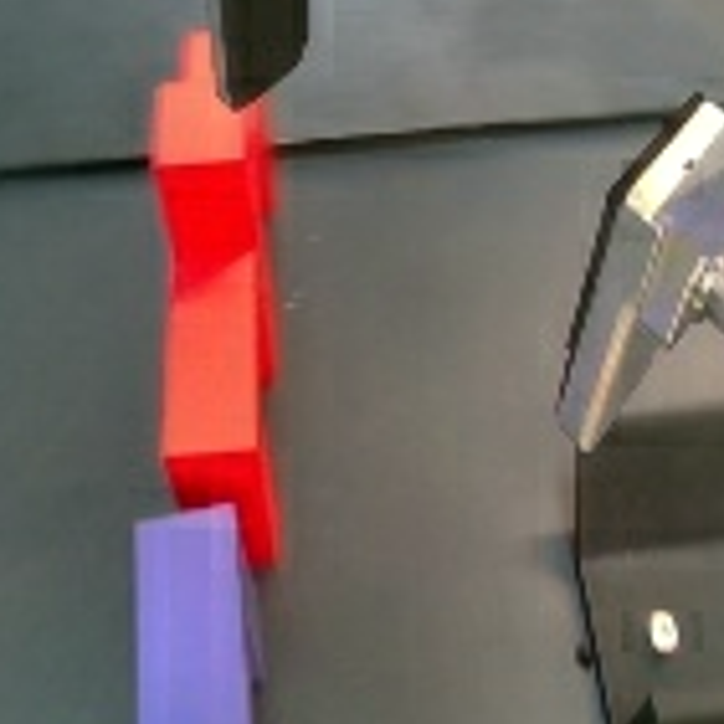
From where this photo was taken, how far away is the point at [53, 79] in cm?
The point at [53, 79] sits about 38.7 cm away.

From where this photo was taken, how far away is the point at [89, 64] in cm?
The point at [89, 64] sits about 38.6 cm away.

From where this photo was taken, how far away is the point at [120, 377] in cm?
The point at [120, 377] sits about 34.6 cm away.

